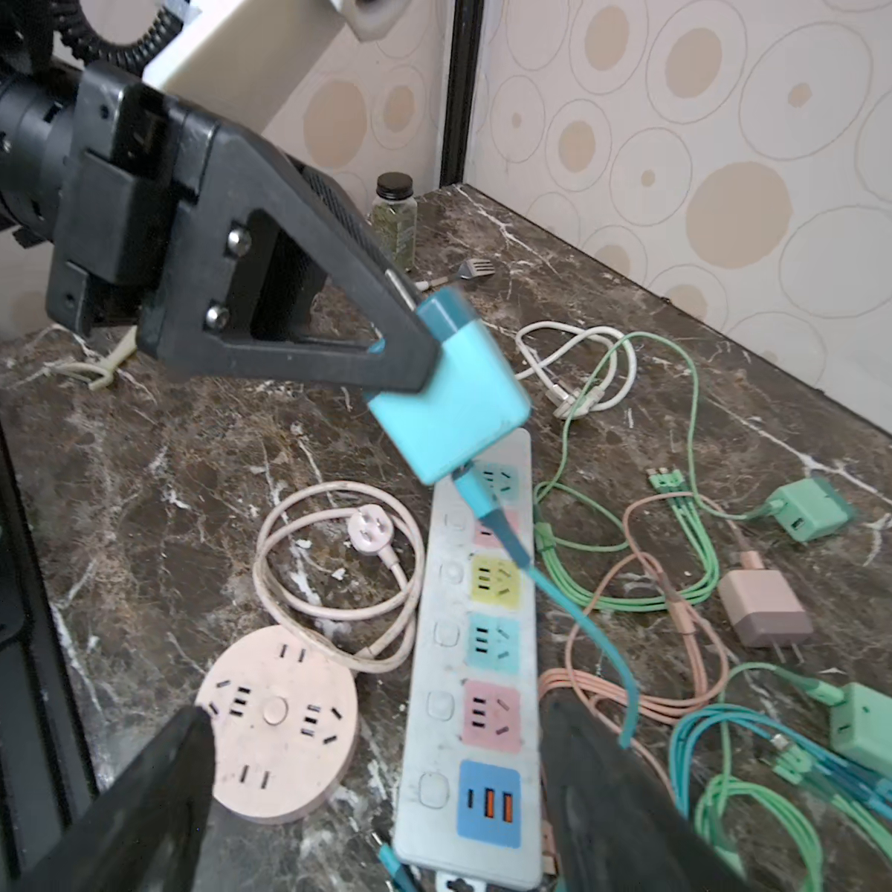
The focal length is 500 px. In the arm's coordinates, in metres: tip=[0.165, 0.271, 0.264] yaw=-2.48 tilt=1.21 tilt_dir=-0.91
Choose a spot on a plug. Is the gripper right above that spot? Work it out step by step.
Plug: pixel (447, 402)
Spot straight below the gripper: (376, 859)
Gap right in the image ≈ 0.022 m
Gap up in the image ≈ 0.082 m
Image right, in the arm's axes = (cos(yaw), sin(yaw)) = (cos(-2.48), sin(-2.48)) = (-0.789, -0.614)
Image up, in the arm's axes = (-sin(yaw), cos(yaw)) = (0.614, -0.789)
Move = gap right × image right + gap up × image up = 0.022 × (-0.789, -0.614) + 0.082 × (0.614, -0.789) = (0.033, -0.078) m
Target = tip + move = (0.165, 0.271) + (0.033, -0.078) = (0.198, 0.193) m
Distance to move = √(0.033² + (-0.078)²) = 0.085 m
Lined up (within 0.02 m)? 0.085 ≥ 0.02, so no
